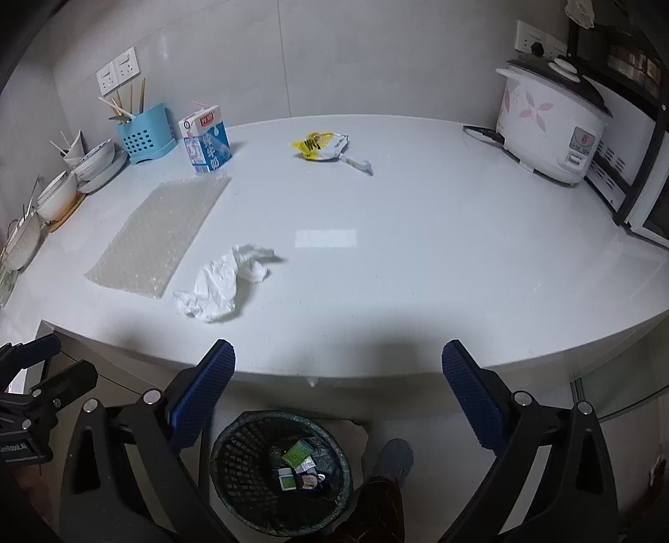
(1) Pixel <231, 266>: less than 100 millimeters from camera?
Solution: no
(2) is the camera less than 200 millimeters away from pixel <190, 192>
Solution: no
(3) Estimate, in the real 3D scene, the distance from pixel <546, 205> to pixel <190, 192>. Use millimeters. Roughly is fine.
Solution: 560 millimeters
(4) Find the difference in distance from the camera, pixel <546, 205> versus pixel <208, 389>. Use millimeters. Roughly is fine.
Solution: 223 millimeters
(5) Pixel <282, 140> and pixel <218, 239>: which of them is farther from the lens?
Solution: pixel <282, 140>
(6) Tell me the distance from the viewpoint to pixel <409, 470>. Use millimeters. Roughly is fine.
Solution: 697 millimeters
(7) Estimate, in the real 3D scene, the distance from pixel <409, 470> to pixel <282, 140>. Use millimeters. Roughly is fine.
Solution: 1057 millimeters
